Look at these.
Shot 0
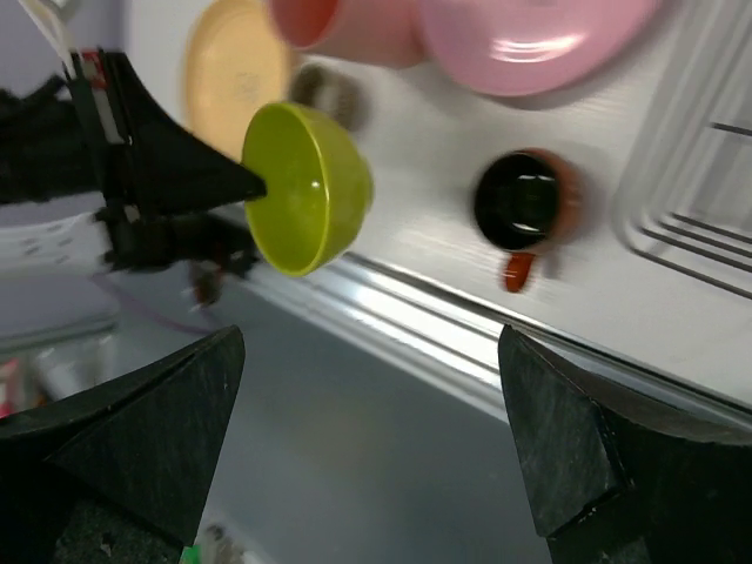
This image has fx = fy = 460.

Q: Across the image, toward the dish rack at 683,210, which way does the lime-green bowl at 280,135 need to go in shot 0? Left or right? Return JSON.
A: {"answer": "right"}
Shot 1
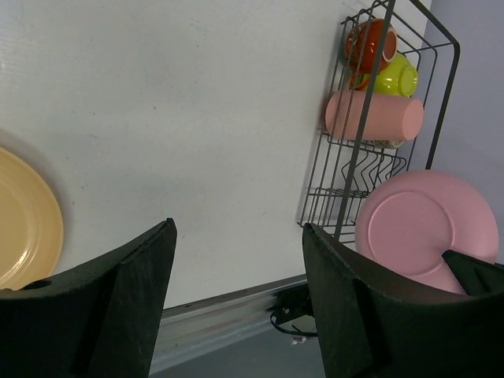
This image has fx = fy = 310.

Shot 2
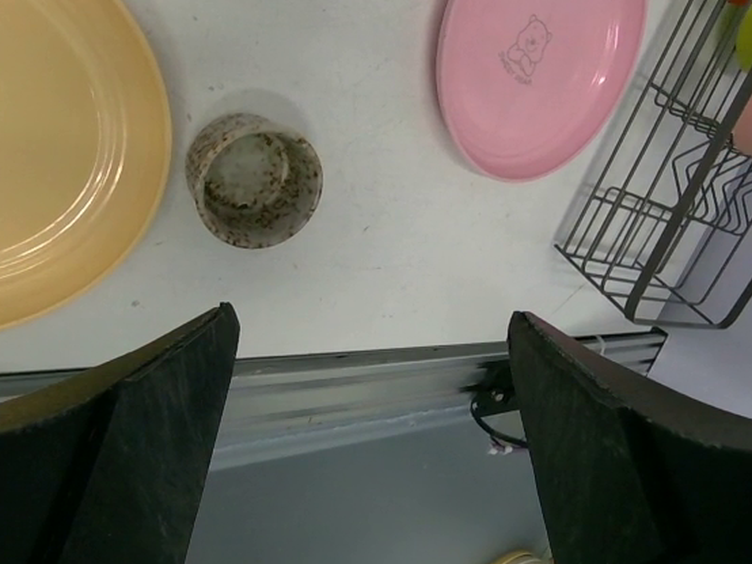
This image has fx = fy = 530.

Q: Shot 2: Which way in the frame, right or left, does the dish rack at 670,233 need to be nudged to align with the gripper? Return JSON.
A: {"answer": "left"}
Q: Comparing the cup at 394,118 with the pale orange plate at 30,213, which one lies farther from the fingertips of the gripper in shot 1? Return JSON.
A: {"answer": "cup"}
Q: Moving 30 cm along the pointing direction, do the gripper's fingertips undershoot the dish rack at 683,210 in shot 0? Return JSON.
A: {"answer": false}
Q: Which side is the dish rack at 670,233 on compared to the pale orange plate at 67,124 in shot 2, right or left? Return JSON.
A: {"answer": "right"}
